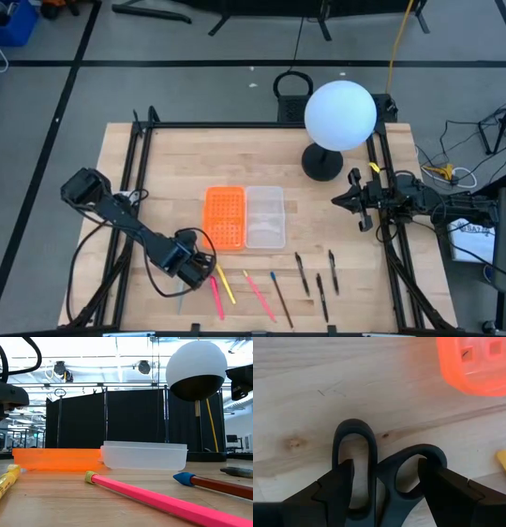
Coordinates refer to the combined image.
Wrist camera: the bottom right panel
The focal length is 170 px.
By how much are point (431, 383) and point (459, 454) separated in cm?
5.4

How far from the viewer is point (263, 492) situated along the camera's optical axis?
0.360ft

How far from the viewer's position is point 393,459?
0.103 m

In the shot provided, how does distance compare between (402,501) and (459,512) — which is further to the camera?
(402,501)

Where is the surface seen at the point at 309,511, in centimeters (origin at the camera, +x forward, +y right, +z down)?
(4.6, -2.0, 2.2)

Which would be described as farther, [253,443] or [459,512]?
[253,443]

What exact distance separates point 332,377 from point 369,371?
0.022 metres

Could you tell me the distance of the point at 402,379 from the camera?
0.104 metres

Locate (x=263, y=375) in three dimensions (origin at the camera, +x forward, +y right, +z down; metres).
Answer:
(0.093, -0.066, -0.032)

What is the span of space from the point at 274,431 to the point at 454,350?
11.5 centimetres

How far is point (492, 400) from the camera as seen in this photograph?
115mm

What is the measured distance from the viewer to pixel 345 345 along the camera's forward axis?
0.314 ft

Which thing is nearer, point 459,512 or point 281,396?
point 459,512

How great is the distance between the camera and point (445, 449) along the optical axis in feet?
0.391

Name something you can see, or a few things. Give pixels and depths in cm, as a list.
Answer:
- black-handled scissors (372, 469): 10.6 cm

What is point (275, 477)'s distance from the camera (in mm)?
108

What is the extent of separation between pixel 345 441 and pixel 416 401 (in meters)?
0.051

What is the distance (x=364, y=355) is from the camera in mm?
98
